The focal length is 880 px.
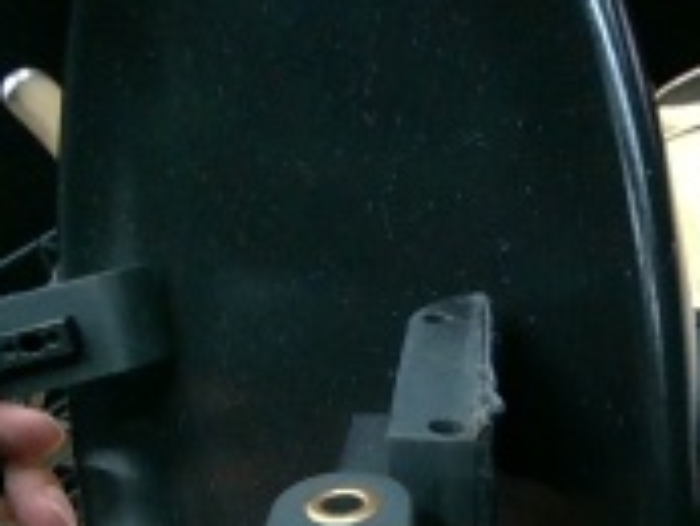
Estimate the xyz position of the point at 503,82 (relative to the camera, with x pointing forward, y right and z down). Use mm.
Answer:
(93, 17, -19)

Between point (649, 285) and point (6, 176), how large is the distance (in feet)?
3.829

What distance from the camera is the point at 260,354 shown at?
0.184 metres

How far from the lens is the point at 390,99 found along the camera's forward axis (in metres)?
0.122

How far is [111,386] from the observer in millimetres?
240

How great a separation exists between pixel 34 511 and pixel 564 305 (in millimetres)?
198

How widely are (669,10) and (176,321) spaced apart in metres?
1.419

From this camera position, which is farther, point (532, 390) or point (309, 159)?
point (309, 159)

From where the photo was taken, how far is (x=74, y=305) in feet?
0.699

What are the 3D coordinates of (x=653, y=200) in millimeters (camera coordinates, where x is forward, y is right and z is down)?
(70, 25, -5)

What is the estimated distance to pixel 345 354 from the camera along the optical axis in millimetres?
155

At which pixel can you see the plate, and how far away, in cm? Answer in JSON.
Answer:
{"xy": [325, 119], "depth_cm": 14.9}

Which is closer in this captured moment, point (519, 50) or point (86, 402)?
point (519, 50)

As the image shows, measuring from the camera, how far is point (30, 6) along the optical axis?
116.0 cm

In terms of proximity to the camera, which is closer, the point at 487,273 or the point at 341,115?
the point at 487,273

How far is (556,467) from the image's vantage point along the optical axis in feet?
0.282

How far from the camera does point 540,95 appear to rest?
0.289 feet

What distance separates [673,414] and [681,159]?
9.15 inches
